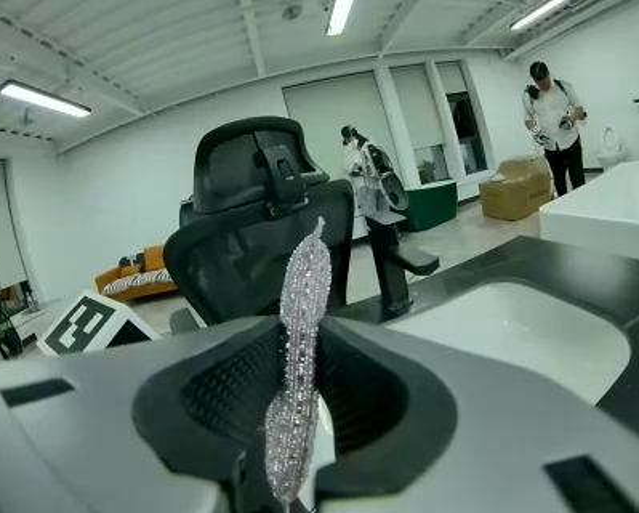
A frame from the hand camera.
the depth at the scrub cloth @ (298, 340)?

0.11 m

Which is the closer of the two, pixel (460, 101) or pixel (301, 377)?

Pixel (301, 377)

What's the range from the camera to pixel (405, 50)?

2.84 m

Range to pixel (189, 313)?

0.82 m

Quick one: depth of pixel (245, 114)?

3.02 m

Give an estimate of the distance between pixel (405, 50) and pixel (258, 60).

2.39 m

